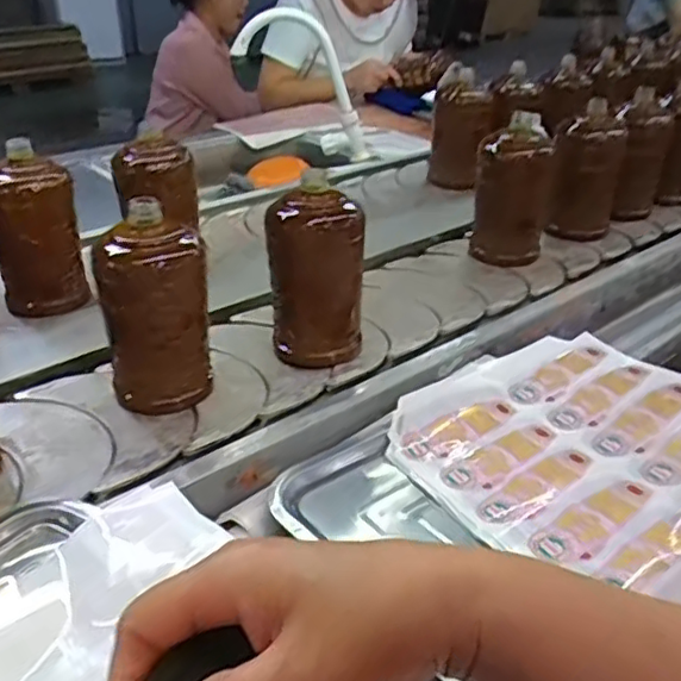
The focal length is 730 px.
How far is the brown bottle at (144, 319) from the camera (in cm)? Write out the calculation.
Edges: (144, 196), (162, 415)
Actual span ~ 19.2 cm
Span in pixels = sqrt((162 - 144)**2 + (415 - 196)**2) = 220 px
Depth = focal length * actual span / span in pixels = 730 * 19.2 / 220 = 63.7 cm
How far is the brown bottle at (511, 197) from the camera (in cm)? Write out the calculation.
Edges: (521, 111), (506, 266)
Actual span ~ 21.8 cm
Span in pixels = sqrt((521 - 506)**2 + (266 - 111)**2) = 156 px
Depth = focal length * actual span / span in pixels = 730 * 21.8 / 156 = 102.0 cm
